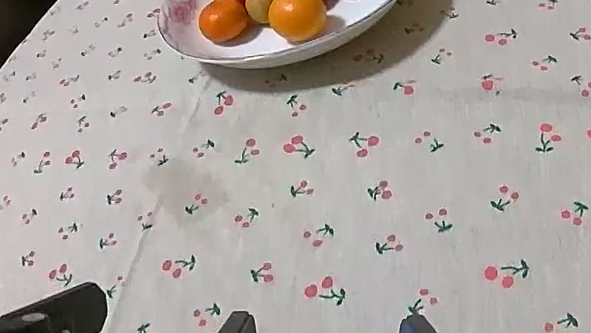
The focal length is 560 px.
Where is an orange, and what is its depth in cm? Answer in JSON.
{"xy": [297, 13], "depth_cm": 32.9}
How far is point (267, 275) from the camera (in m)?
0.269
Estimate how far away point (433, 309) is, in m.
0.235
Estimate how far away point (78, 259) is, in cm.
30.5
